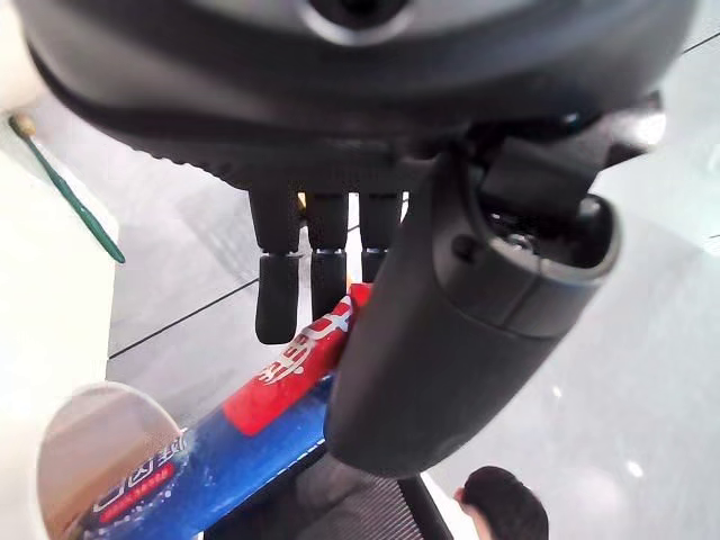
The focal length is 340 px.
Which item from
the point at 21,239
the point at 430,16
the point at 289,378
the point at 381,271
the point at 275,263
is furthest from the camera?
the point at 21,239

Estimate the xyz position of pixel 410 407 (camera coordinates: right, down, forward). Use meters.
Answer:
(0.010, 0.026, 0.069)

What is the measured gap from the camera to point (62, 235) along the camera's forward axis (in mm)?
413

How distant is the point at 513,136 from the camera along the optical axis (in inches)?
1.97

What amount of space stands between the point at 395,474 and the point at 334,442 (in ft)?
0.054

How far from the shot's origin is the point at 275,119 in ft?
0.170

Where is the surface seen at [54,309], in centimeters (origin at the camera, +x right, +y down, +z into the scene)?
(-30.3, 3.0, 33.3)

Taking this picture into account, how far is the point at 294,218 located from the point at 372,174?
0.065m

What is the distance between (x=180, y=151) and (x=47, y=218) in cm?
49.0

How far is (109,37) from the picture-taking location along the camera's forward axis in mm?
47

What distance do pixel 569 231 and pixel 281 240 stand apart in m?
0.110

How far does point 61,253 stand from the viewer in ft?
1.292

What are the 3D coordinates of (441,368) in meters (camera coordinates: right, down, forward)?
(0.014, 0.016, 0.063)

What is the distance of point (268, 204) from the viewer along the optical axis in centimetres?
13.6

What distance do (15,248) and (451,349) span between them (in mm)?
444

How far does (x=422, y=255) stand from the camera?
0.190 ft

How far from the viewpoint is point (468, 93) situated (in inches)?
1.83

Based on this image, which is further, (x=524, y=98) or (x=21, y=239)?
(x=21, y=239)

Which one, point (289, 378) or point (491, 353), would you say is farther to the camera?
point (289, 378)

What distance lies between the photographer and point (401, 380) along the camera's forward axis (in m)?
0.067

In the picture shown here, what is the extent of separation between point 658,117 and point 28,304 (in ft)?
1.419

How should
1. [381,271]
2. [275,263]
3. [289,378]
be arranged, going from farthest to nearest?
[275,263], [289,378], [381,271]

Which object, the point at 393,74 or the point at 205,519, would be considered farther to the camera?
the point at 205,519
